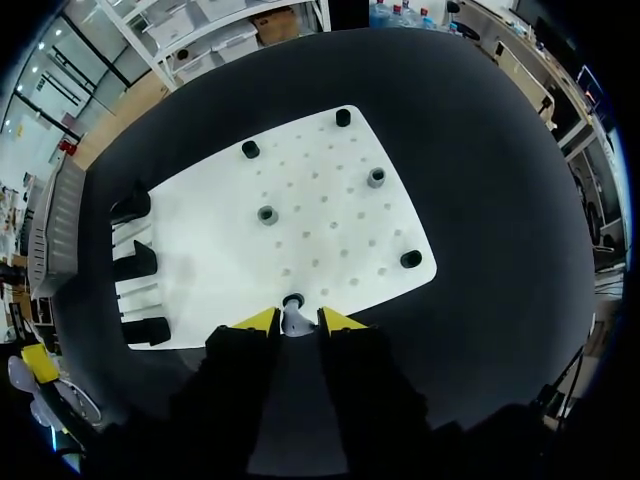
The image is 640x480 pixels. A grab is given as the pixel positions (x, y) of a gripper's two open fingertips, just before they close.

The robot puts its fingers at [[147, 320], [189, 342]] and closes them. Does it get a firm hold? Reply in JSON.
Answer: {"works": true}

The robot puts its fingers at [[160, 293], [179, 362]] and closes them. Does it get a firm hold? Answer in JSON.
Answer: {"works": true}

